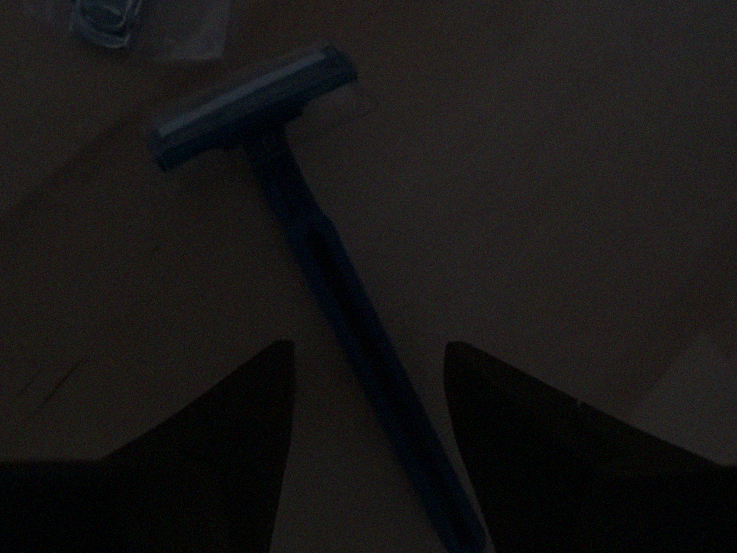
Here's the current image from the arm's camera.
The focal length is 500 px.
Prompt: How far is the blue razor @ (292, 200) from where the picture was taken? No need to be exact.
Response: 10 centimetres

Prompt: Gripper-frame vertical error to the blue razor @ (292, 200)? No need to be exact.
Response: Up: 4 centimetres

